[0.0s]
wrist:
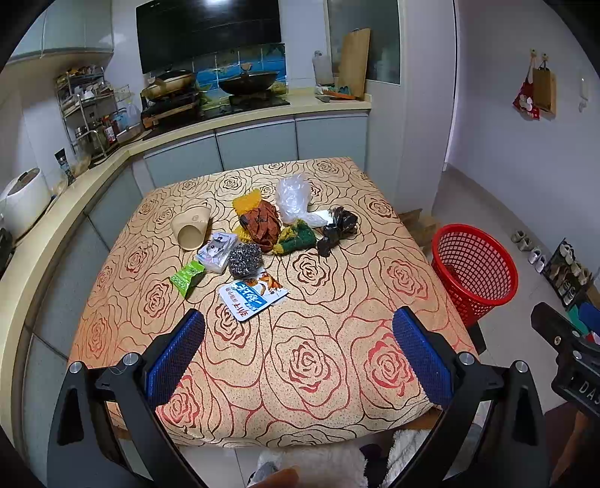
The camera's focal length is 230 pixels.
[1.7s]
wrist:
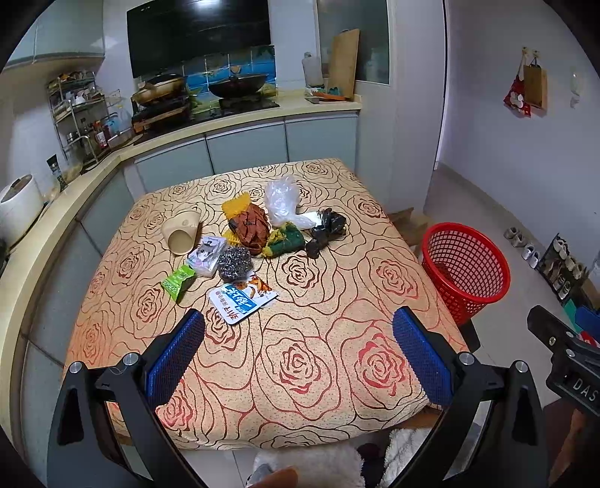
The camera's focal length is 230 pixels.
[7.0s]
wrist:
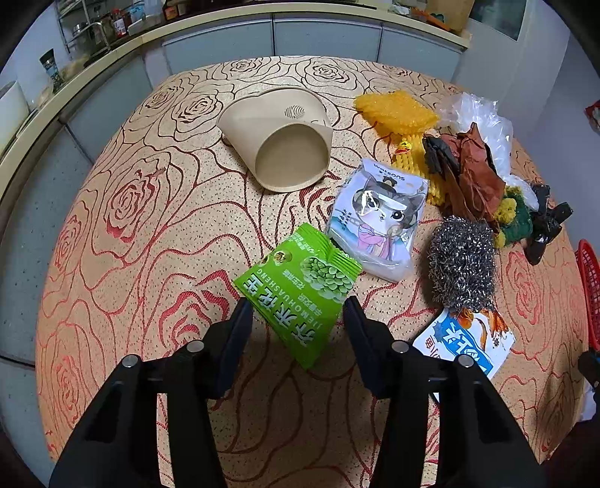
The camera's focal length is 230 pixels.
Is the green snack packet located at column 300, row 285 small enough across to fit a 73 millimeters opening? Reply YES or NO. YES.
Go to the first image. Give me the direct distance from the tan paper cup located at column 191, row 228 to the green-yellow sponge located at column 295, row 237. 187 millimeters.
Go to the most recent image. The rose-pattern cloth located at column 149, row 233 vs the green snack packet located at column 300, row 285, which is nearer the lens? The green snack packet.
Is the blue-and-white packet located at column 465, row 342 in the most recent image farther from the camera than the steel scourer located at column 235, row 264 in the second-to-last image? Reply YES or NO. NO.
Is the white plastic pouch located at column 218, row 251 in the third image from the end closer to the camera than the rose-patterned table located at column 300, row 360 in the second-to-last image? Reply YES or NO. NO.
